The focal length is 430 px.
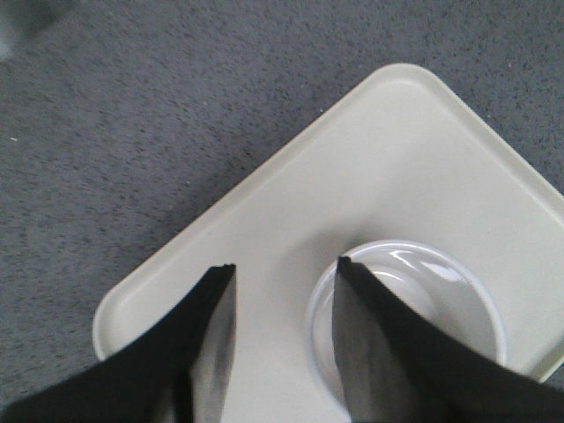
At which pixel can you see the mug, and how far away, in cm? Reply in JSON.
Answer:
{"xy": [440, 291], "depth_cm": 27.8}

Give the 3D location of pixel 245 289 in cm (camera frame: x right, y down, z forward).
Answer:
(-2.6, 6.7, 29.7)

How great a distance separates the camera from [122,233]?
31.2 cm

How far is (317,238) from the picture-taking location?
303 mm

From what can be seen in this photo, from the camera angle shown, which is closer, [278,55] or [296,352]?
[296,352]

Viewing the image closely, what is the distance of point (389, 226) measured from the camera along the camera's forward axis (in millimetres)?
303

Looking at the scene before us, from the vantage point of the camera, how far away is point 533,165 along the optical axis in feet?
1.022

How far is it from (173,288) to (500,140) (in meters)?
0.250

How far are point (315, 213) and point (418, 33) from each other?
0.165 meters

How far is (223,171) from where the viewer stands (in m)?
0.319

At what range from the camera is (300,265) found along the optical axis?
0.983 feet

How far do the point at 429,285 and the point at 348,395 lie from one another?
194 millimetres

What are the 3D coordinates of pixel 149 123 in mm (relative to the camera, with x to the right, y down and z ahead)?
(-102, -52, 331)

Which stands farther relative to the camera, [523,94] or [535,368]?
[523,94]

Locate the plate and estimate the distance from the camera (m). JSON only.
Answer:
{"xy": [396, 159], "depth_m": 0.313}

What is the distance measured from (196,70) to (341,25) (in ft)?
0.395

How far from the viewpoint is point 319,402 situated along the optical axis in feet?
0.918

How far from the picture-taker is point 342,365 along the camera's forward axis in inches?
4.32

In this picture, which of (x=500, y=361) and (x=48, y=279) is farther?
(x=48, y=279)
